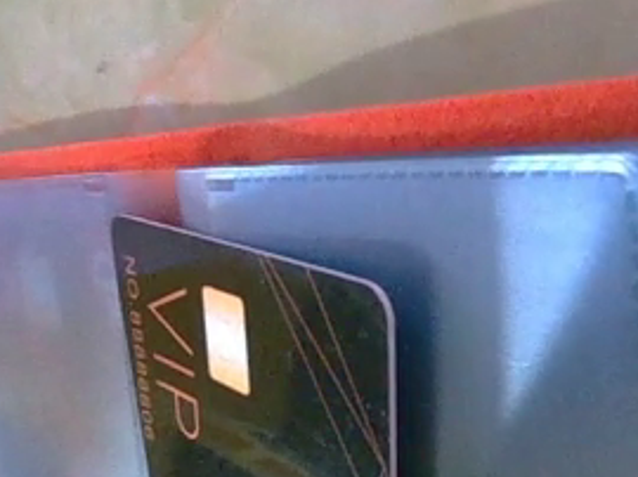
[request] What's the z-distance of pixel (142, 171) from the camera?
[reply] Approx. 4.6 inches.
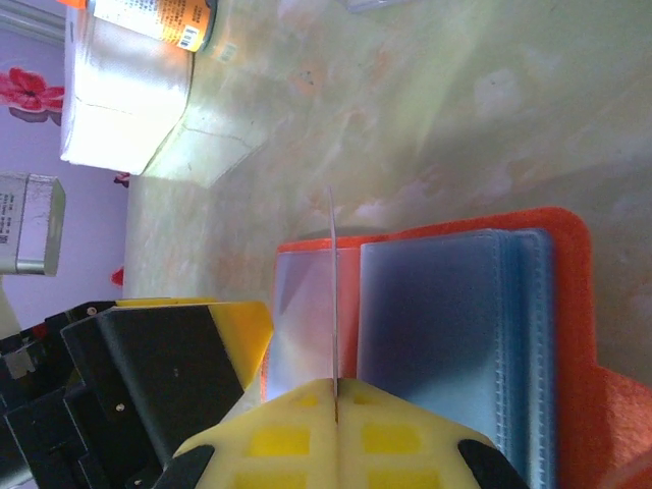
[request] What's the z-distance of pixel (601, 463) from the camera?
[reply] Approx. 3.3 inches.
